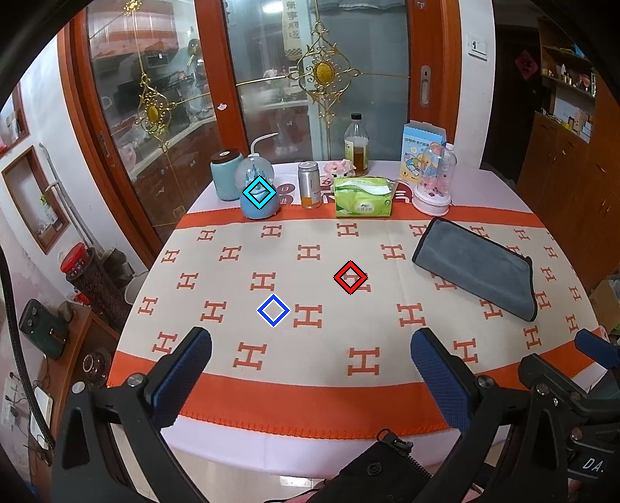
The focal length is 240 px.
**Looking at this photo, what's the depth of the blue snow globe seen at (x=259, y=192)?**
In camera coordinates, the blue snow globe seen at (x=259, y=192) has a depth of 54.7 centimetres.

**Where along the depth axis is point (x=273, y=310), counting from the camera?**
The camera is separated from point (x=273, y=310) by 40.5 centimetres.

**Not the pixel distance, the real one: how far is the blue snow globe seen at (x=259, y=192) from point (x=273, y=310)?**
The direct distance between the blue snow globe seen at (x=259, y=192) and point (x=273, y=310) works out to 29.5 centimetres.

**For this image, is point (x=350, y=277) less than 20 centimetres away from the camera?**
no

